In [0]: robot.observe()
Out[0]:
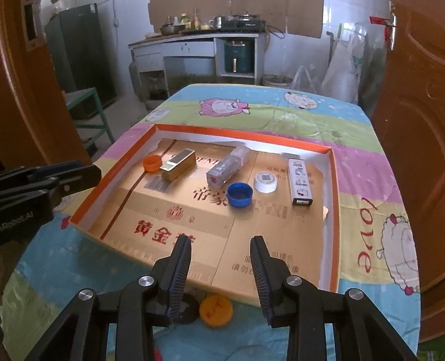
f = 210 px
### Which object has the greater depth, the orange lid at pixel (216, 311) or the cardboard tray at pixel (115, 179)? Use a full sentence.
Of the orange lid at pixel (216, 311) and the cardboard tray at pixel (115, 179), the one sitting further away is the cardboard tray.

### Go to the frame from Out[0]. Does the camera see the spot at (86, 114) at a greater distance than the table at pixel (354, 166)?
yes

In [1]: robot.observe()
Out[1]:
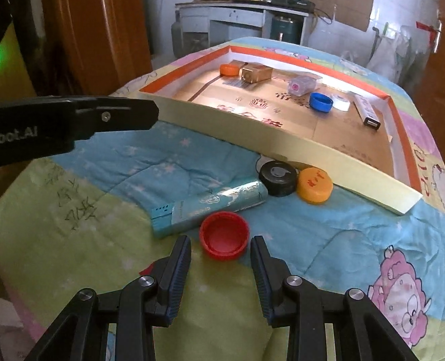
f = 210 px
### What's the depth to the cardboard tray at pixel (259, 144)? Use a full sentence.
From the lens, the cardboard tray at pixel (259, 144) is about 175 mm away.

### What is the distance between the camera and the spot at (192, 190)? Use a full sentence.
Seen from the camera, the spot at (192, 190) lies at a depth of 157 mm.

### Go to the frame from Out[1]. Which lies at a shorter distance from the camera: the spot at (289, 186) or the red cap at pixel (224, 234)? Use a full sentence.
Of the two, the spot at (289, 186) and the red cap at pixel (224, 234), the one nearest the camera is the red cap at pixel (224, 234).

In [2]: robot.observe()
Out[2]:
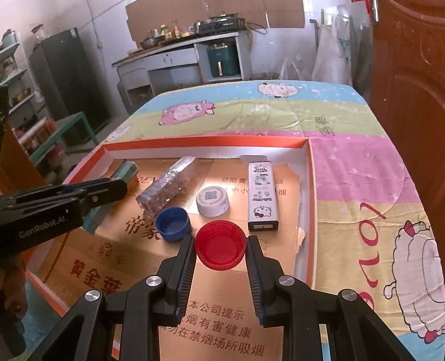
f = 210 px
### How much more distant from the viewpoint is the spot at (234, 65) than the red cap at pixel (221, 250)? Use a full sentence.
Taking the red cap at pixel (221, 250) as the reference, the spot at (234, 65) is farther away by 1350 mm.

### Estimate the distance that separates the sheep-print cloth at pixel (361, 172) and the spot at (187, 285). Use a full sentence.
The distance of the sheep-print cloth at pixel (361, 172) from the spot at (187, 285) is about 213 mm.

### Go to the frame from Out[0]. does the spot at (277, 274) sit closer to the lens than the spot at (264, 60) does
yes

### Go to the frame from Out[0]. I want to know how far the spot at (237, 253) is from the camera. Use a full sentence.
Relative to the camera, the spot at (237, 253) sits at a depth of 204 mm.

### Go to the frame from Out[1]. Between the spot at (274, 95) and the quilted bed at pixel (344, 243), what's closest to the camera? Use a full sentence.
Checking the spot at (274, 95) against the quilted bed at pixel (344, 243), the one with less depth is the quilted bed at pixel (344, 243).

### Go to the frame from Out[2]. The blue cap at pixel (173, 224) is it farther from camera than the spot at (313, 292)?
yes

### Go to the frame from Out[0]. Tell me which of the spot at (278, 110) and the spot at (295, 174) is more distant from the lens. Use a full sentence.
Of the spot at (278, 110) and the spot at (295, 174), the one farther from the camera is the spot at (278, 110).

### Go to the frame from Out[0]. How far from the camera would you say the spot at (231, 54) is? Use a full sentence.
From the lens, the spot at (231, 54) is about 1496 mm away.

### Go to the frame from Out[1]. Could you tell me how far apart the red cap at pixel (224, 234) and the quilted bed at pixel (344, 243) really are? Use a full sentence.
Measured point to point, the red cap at pixel (224, 234) and the quilted bed at pixel (344, 243) are 86 mm apart.

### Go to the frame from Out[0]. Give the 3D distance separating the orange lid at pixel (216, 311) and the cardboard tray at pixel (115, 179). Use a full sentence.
The direct distance between the orange lid at pixel (216, 311) and the cardboard tray at pixel (115, 179) works out to 228 mm.

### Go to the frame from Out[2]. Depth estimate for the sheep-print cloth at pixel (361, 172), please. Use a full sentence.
The estimated depth of the sheep-print cloth at pixel (361, 172) from the camera is 197 mm.

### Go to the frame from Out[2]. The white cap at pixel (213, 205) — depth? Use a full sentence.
The picture puts the white cap at pixel (213, 205) at a depth of 180 mm.

